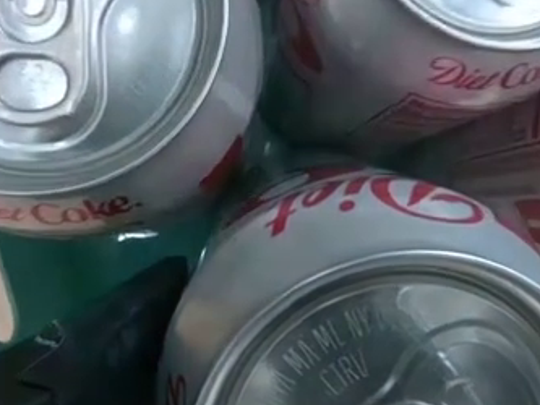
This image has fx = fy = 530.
Distance from the fingertips to the teal tray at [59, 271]: 118 millimetres.
The distance from the fingertips to the silver soda can at [383, 362] is 40 millimetres.
